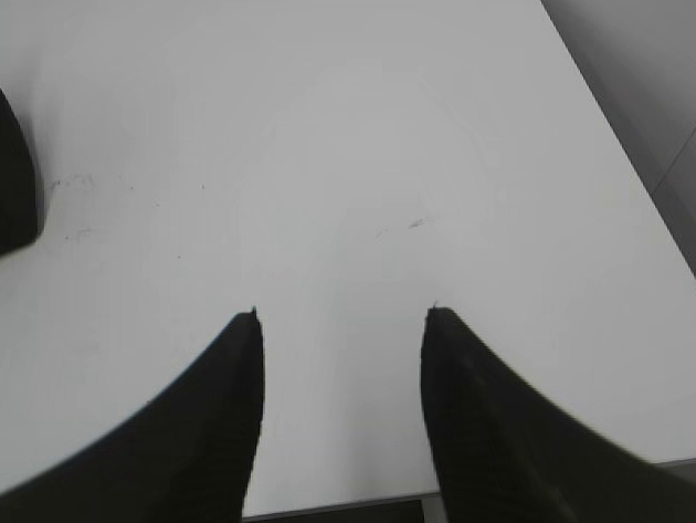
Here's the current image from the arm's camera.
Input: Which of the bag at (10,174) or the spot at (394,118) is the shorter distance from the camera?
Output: bag at (10,174)
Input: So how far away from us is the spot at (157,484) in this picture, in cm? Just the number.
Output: 6.3
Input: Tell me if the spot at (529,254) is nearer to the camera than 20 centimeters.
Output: no
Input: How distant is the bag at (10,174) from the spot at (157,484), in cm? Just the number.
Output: 40.9
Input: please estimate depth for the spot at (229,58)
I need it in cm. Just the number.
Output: 50.9
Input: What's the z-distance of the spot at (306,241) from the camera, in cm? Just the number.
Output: 39.5
